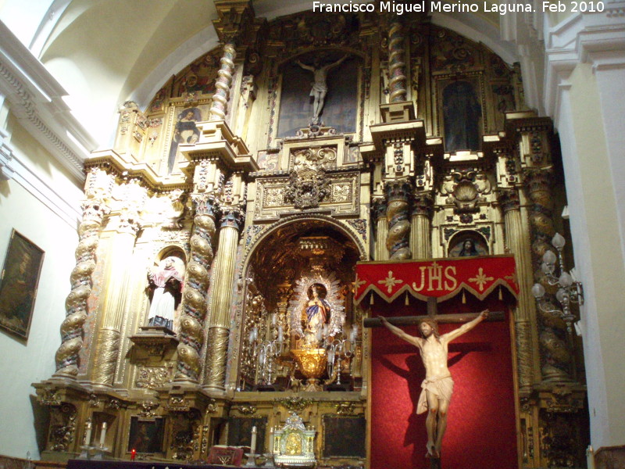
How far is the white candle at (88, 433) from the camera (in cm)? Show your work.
Edges: (89, 420), (86, 446)
Physical size ≈ 40.9 cm
Size in pixels = √((89 − 86)² + (446 − 420)²) = 26 px
Focal length ≈ 650 px
Depth = focal length × physical size ÷ size in pixels = 650 × 40.9 ÷ 26 = 1022.5 cm
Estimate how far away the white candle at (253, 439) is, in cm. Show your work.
Edges: (254, 425), (252, 454)
Physical size ≈ 39.2 cm
Size in pixels = √((254 − 252)² + (454 − 425)²) = 29 px
Depth = focal length × physical size ÷ size in pixels = 650 × 39.2 ÷ 29 = 878.6 cm
